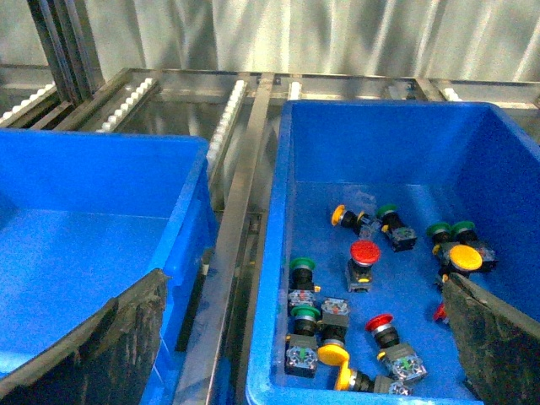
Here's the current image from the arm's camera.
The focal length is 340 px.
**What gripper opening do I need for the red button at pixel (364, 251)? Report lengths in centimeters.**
4.1 cm

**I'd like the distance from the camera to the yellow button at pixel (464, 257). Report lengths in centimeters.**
46.7 cm

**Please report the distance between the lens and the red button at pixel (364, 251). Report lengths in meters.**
0.473 m

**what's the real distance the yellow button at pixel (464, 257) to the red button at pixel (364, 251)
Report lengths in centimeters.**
13.9 cm

